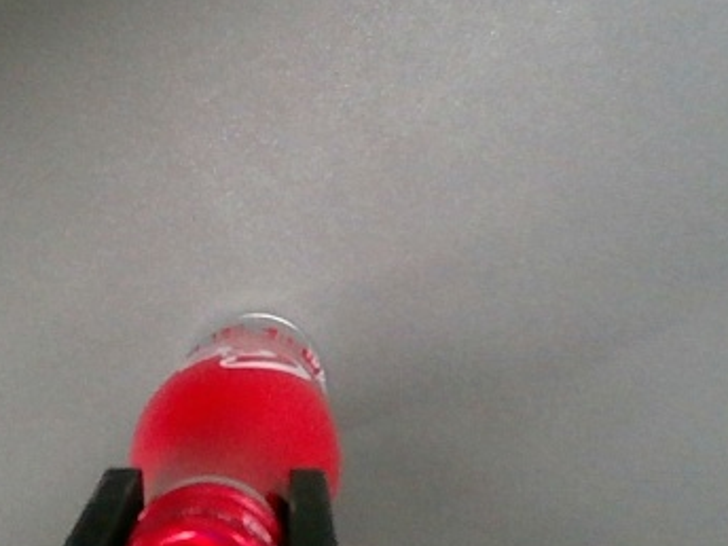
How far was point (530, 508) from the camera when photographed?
315 millimetres

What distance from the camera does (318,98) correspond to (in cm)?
30.3

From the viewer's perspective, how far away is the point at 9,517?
0.995 ft

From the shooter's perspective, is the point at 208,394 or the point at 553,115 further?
the point at 553,115

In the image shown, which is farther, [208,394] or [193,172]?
[193,172]

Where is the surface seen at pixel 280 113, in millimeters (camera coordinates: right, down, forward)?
(-32, -60, 302)

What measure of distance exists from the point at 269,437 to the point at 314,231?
0.486 ft

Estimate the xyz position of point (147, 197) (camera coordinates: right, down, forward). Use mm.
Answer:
(-82, -28, 301)

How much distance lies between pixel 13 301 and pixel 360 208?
0.450ft

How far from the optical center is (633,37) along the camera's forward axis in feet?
1.011

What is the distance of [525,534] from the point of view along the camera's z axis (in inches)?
12.40

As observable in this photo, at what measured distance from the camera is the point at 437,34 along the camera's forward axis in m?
0.304

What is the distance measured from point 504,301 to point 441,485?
72 millimetres

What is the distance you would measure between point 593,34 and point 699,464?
16.1 centimetres

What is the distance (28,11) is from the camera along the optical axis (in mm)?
295

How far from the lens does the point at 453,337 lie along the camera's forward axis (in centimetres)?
31.0

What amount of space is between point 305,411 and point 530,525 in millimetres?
165

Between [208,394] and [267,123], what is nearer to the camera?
[208,394]

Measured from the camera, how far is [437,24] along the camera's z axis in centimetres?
30.4

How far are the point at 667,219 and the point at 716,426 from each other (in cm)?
7.7

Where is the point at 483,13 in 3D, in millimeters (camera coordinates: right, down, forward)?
(43, -96, 305)
